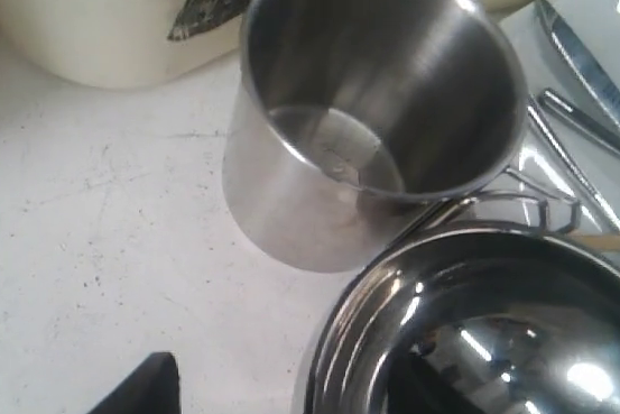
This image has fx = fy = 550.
how far to strafe and how far to raise or lower to aim at the flat steel knife at (592, 69) 0.143 metres right and 0.057 metres up
Is the cream plastic tub at (101, 45) on the left or right of the gripper as seen in the photo? left
Next target the slimmer steel handle at (583, 117): what gripper-frame move gets the fingertips there? 0.135 metres right, 0.037 metres up and 0.154 metres forward
Does reaching the polished round steel bowl at (548, 337) mean moving the hand left or right? right
Find how much the cream plastic tub at (101, 45) is above or below the end effector axis, per the wrist camera. 0.069 metres up
